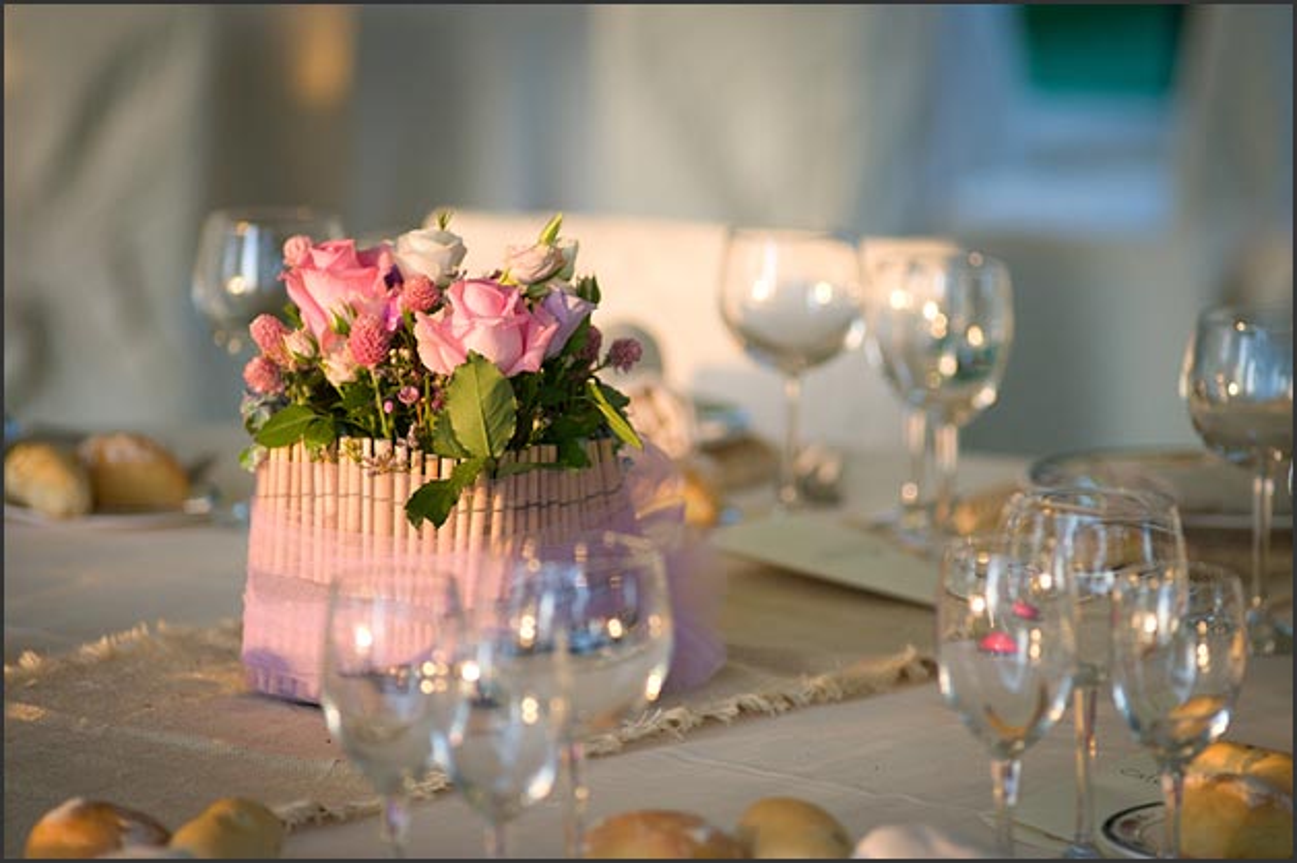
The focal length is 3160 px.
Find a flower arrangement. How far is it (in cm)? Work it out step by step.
Location: (436, 358)
Endpoints: (259, 349), (635, 362)
Size in pixels = sqrt((635 - 259)^2 + (362 - 349)^2) = 376 px
Actual size: about 19.0 cm
Depth = focal length * actual size / size in pixels = 3160 * 19.0 / 376 = 159.7 cm
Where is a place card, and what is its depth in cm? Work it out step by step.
Location: (833, 554)
Endpoints: (717, 529), (936, 579)
Size in pixels = sqrt((936 - 717)^2 + (579 - 529)^2) = 225 px
Actual size: about 13.8 cm
Depth = focal length * actual size / size in pixels = 3160 * 13.8 / 225 = 193.8 cm
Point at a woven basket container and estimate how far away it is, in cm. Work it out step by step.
Location: (378, 529)
Endpoints: (246, 587), (614, 455)
Size in pixels = sqrt((614 - 246)^2 + (587 - 455)^2) = 391 px
Actual size: about 20.0 cm
Depth = focal length * actual size / size in pixels = 3160 * 20.0 / 391 = 161.6 cm
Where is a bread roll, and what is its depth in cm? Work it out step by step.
Location: (659, 837)
Endpoints: (585, 835), (742, 847)
Size in pixels = sqrt((742 - 585)^2 + (847 - 835)^2) = 157 px
Actual size: about 6.6 cm
Depth = focal length * actual size / size in pixels = 3160 * 6.6 / 157 = 132.8 cm
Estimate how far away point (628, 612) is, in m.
1.34
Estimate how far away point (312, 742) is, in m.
1.56
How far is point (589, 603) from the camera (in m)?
1.33
